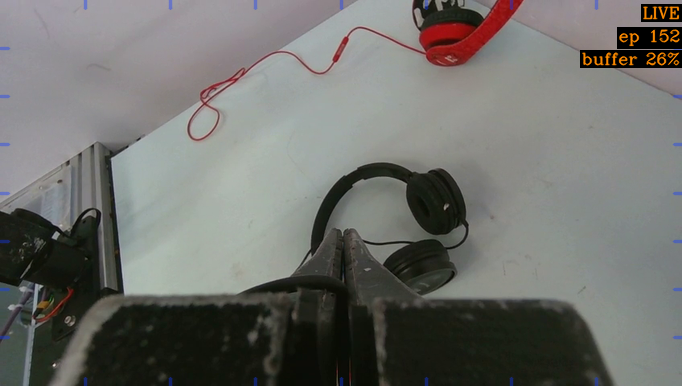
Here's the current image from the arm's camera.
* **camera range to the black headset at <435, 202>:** 33.9 centimeters
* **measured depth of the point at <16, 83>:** 59.3 centimeters
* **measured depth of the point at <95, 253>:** 53.2 centimeters
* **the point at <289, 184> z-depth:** 49.4 centimeters
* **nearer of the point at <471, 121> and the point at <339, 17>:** the point at <471, 121>
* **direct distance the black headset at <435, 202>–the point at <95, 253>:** 52.0 centimeters
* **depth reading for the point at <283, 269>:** 42.5 centimeters
